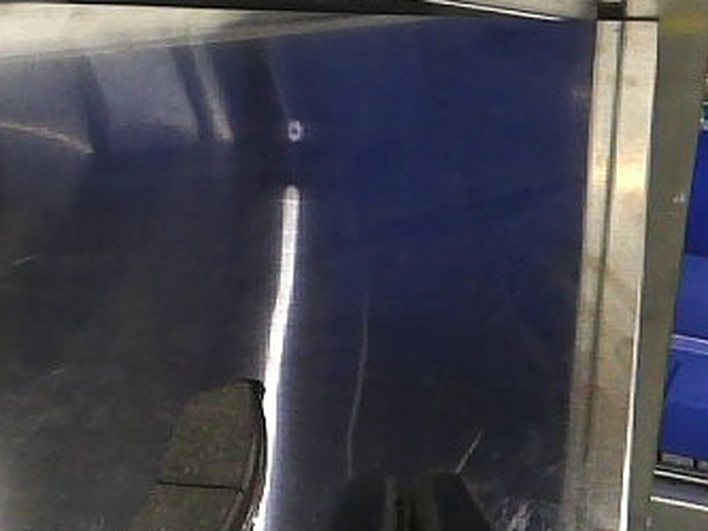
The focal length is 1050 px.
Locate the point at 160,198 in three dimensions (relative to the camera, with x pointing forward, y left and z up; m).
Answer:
(0.517, 0.094, 0.032)

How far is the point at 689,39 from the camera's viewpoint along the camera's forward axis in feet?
1.937

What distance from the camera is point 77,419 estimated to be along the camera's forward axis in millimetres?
414

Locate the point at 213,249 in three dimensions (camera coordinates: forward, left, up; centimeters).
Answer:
(48.4, 6.4, 0.7)

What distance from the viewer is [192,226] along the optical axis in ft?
1.632

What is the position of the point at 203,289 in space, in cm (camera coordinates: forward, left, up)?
(46.4, 6.6, -1.1)

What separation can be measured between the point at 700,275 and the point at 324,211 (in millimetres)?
860

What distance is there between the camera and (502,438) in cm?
38.6

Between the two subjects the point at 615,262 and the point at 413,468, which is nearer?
the point at 413,468

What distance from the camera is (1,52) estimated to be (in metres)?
0.635

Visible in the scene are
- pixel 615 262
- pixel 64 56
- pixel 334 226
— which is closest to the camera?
pixel 615 262

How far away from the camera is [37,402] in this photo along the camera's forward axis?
1.388 feet

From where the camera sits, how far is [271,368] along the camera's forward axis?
1.390 feet

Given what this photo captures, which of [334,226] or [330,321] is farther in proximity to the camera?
[334,226]

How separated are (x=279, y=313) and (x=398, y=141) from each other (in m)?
0.131

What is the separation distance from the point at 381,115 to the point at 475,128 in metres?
0.051

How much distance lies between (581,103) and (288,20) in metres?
0.192

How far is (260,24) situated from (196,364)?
0.892 ft

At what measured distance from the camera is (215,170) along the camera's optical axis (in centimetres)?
52.9

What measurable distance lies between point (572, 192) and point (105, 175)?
23.2 cm

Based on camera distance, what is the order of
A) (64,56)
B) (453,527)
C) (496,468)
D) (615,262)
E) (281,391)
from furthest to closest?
1. (64,56)
2. (615,262)
3. (281,391)
4. (496,468)
5. (453,527)

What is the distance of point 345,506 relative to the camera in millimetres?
103

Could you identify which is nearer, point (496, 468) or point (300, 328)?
point (496, 468)
